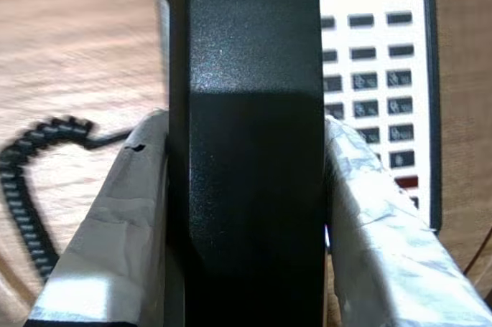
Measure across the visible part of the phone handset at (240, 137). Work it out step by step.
Actual size: about 3.2 cm
Edge pixels: (169, 137), (322, 137)
Apparent size = 322 - 169 = 153 px
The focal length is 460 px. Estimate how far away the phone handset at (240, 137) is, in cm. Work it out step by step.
Depth = focal length * actual size / apparent size = 460 * 3.2 / 153 = 9.6 cm
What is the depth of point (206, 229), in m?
0.094
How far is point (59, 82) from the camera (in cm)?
27.4
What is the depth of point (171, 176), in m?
0.100
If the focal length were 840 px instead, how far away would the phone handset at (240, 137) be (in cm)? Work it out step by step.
Depth = focal length * actual size / apparent size = 840 * 3.2 / 153 = 17.6 cm
